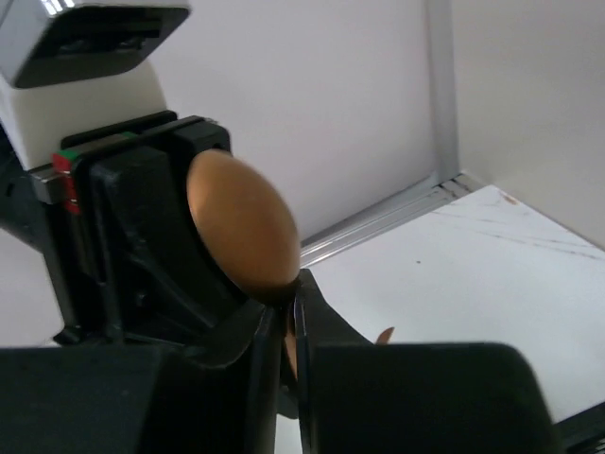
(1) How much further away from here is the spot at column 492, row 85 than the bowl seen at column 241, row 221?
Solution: 458 millimeters
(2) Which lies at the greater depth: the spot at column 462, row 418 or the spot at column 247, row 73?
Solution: the spot at column 247, row 73
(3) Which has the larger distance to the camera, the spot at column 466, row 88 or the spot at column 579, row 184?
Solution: the spot at column 466, row 88
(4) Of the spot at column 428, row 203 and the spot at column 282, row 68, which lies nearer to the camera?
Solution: the spot at column 282, row 68
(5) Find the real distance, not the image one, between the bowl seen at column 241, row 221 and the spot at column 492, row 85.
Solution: 595 millimeters
